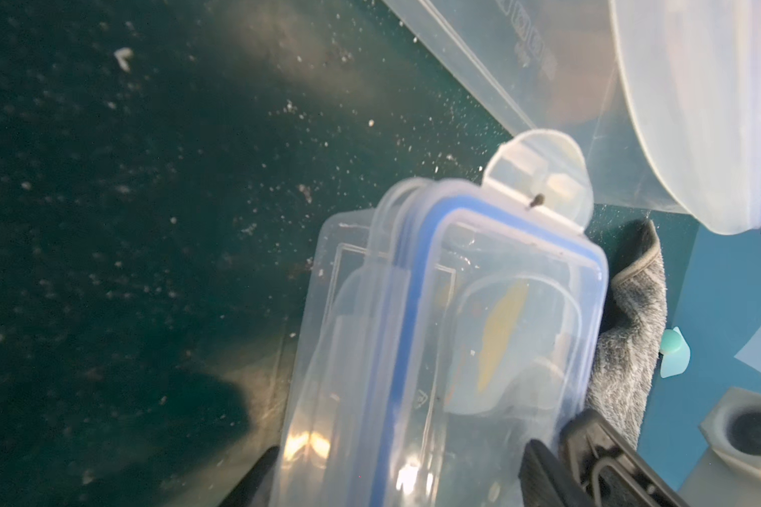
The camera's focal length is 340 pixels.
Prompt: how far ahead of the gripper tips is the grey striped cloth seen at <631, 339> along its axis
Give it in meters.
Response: 0.15 meters.

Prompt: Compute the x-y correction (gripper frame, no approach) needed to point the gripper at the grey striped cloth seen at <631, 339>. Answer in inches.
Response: Right 7 inches / down 3 inches.

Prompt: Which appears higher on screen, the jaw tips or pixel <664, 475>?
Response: The jaw tips.

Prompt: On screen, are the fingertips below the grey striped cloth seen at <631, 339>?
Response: Yes.

